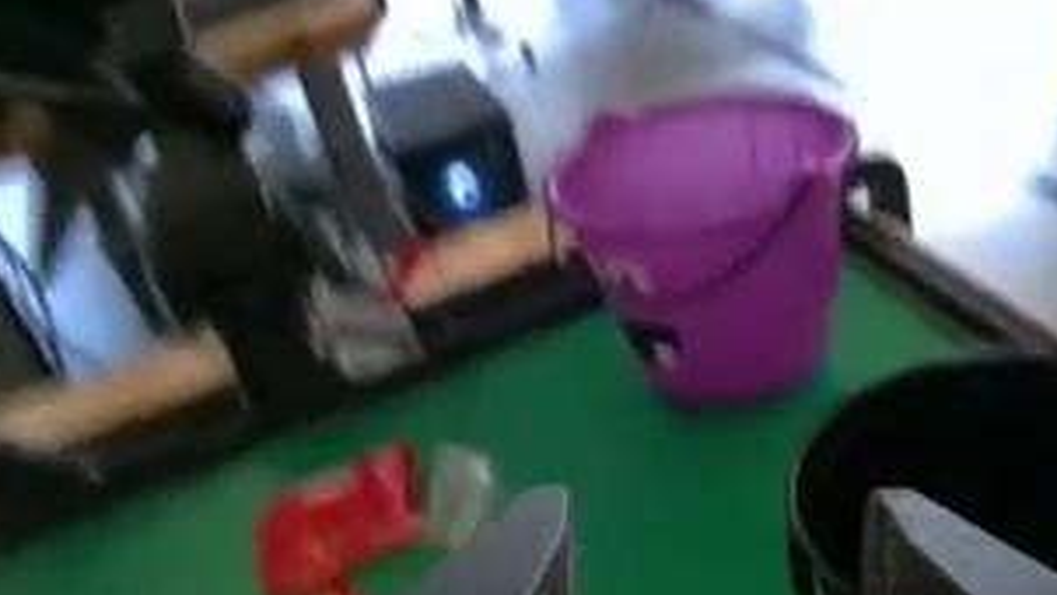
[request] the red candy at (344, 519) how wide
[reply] about 9.1 centimeters
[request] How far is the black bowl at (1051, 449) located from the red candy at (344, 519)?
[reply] about 35.8 centimeters
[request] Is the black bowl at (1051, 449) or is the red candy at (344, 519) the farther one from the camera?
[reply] the red candy
